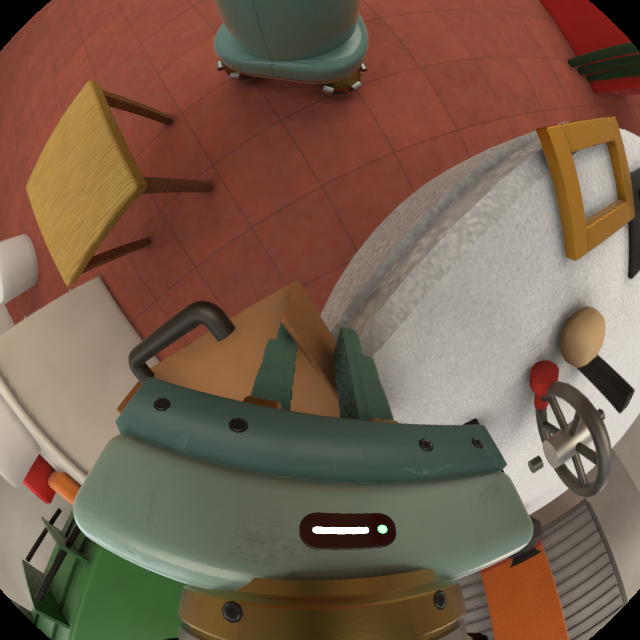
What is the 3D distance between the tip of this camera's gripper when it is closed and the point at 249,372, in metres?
0.080

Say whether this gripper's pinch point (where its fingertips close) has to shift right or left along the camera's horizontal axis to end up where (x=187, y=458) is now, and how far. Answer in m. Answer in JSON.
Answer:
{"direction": "left", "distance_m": 0.026}

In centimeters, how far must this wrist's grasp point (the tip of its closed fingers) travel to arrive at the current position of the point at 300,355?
4.3

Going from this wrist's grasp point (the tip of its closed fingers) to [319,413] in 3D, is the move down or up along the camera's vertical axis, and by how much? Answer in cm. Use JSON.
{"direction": "down", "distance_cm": 7.5}

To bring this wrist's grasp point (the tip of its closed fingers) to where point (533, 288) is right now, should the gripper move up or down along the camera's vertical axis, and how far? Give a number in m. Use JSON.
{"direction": "up", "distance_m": 0.038}

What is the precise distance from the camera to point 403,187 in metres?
0.802

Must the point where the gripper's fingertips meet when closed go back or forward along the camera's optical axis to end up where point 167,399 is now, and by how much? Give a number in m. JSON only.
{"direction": "back", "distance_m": 0.098}

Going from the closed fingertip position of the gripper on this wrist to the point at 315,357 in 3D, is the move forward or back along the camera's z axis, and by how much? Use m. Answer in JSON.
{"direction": "back", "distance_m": 0.026}

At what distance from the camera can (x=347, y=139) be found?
2.397 ft

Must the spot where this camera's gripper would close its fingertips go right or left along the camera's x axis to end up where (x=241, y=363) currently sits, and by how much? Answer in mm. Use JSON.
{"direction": "left", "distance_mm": 62}

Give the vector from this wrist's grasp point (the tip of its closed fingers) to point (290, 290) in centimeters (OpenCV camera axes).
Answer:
(-1.8, -3.0, 1.4)

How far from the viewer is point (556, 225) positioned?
140 mm

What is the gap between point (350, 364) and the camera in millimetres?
115

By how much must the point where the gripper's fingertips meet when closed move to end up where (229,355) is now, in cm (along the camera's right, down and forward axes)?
(-7.1, 1.8, 3.9)

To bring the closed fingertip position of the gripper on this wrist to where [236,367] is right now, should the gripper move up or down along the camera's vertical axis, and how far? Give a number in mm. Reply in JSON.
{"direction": "down", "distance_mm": 29}

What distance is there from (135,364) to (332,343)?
0.480ft

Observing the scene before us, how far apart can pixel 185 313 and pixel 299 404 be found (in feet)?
0.423

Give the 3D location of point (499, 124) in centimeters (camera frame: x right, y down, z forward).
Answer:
(74.9, -81.5, 63.0)

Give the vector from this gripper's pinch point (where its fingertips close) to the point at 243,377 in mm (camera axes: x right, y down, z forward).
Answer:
(-63, 38, 49)

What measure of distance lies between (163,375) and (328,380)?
0.571 ft
